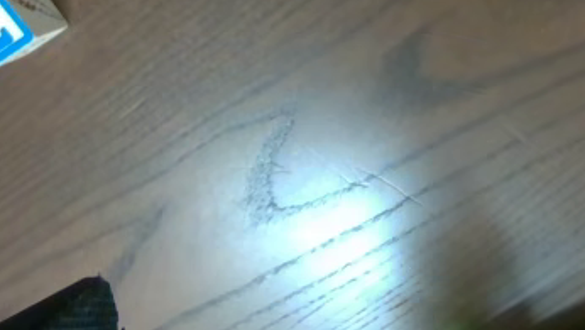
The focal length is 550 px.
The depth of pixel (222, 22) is 25.4 centimetres.
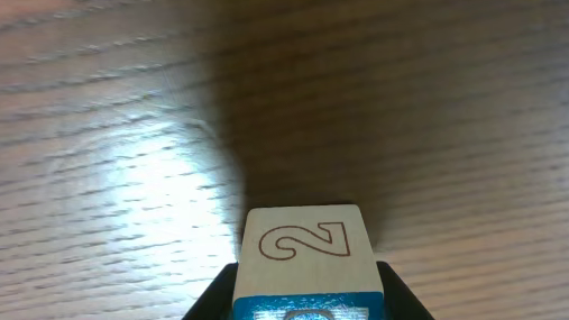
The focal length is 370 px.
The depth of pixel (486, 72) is 8.3 centimetres.
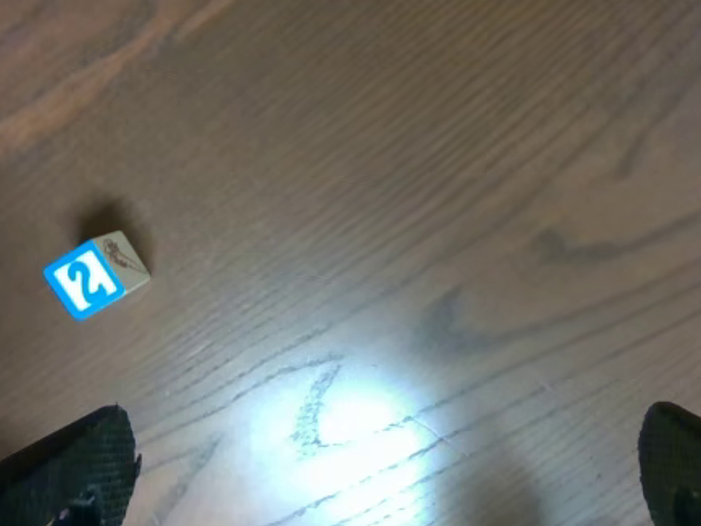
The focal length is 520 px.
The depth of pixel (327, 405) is 29.3 centimetres.
